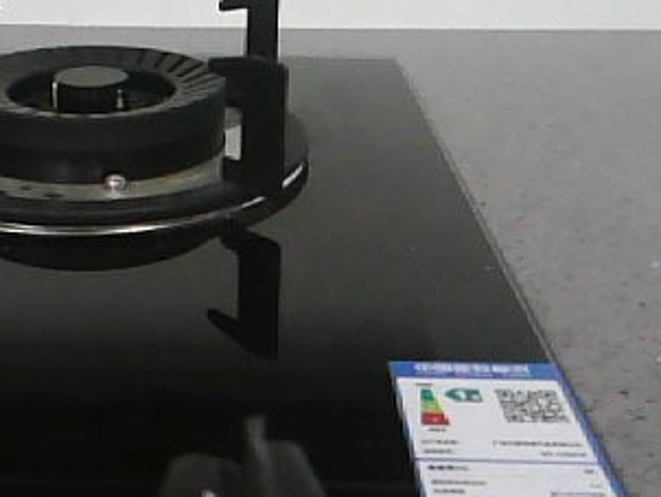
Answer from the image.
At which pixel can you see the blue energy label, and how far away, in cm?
(506,443), 27.0 cm
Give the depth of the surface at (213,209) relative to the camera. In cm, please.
38.5 cm.
